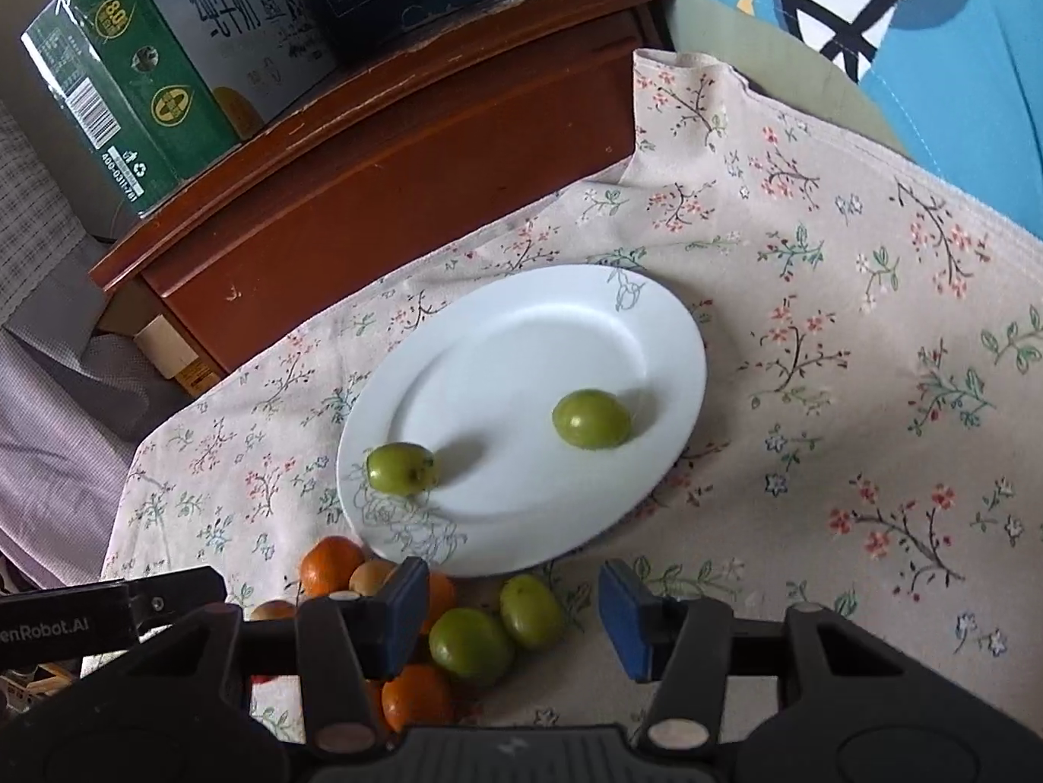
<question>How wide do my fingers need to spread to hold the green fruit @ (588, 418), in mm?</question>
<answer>35</answer>
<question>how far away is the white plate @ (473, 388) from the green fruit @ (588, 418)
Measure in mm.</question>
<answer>97</answer>
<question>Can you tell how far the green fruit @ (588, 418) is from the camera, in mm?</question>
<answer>244</answer>
